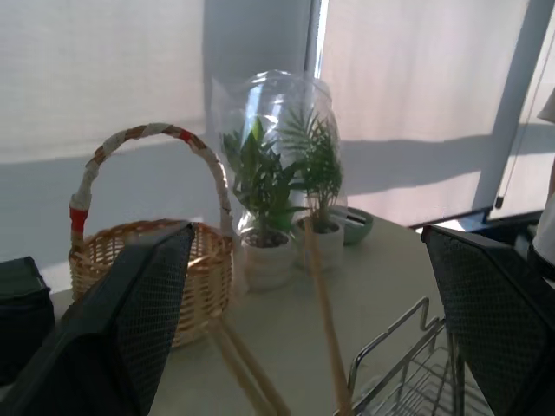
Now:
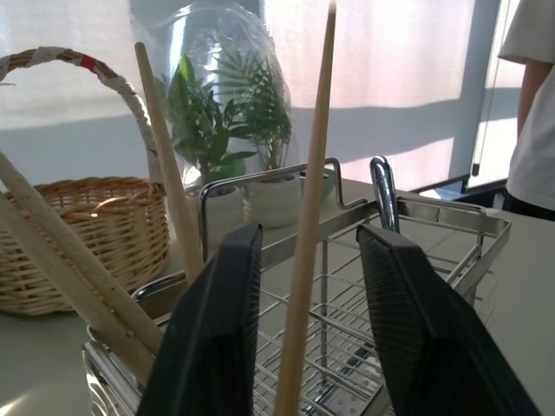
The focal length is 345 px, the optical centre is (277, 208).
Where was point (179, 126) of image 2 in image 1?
[246, 183]
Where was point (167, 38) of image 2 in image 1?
[244, 102]
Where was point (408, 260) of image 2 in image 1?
on the gripper
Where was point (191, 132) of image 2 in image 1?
[256, 189]
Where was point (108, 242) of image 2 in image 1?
[192, 296]
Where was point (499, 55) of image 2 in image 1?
[539, 112]
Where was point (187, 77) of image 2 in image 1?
[257, 138]
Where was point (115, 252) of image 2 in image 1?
[196, 305]
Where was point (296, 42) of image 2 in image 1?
[341, 78]
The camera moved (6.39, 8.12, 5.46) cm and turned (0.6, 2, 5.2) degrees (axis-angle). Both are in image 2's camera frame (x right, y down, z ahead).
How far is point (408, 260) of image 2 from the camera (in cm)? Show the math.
Same point in image 1: it moves with the camera, so can't triangulate
Depth ~ 7.5 cm
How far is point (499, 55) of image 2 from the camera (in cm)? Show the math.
Same point in image 1: (539, 112)
Lens distortion: small
Corrected for the turn = (539, 112) rotated by (-0.6, -2, -5.2) degrees = (511, 96)
Parallax in y = 96 - 55 = 41 px
Pixels from centre = 96 - 208 = -112 px
Depth = (focal length * move down - pixels from centre * move ahead) / parallax = (345 * 8.12 - (-112) * 5.46) / 41 = (2801.4 - (-611.52)) / 41 = 3412.92 / 41 = 83.2 cm
